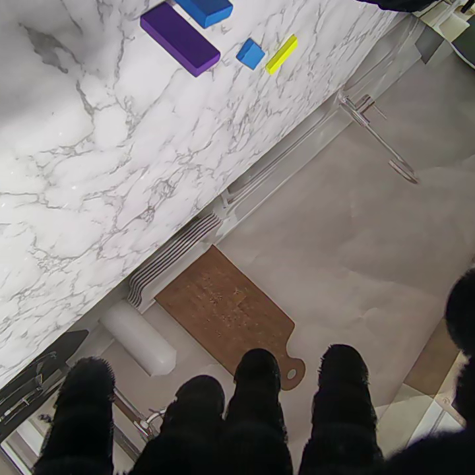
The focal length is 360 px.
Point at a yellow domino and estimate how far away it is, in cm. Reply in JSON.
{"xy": [282, 54], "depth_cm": 40.1}
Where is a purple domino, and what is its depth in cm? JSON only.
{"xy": [179, 38], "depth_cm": 19.7}
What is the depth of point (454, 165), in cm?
98.6
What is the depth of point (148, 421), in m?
0.62
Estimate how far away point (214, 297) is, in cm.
71.8
